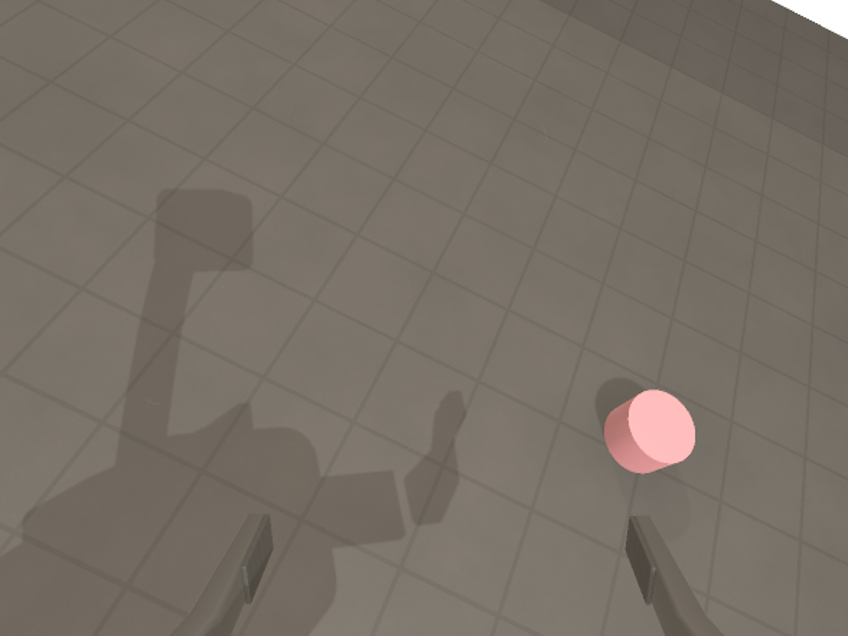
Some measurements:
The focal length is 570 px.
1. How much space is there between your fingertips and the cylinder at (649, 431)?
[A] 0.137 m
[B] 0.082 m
A
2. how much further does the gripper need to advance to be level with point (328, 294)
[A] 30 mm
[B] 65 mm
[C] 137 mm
C
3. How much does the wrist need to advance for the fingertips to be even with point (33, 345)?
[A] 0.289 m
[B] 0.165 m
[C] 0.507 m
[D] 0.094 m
D
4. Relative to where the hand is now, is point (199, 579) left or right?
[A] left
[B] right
A
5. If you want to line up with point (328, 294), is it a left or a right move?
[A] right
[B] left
B
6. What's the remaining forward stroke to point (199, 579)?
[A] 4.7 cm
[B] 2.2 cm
A
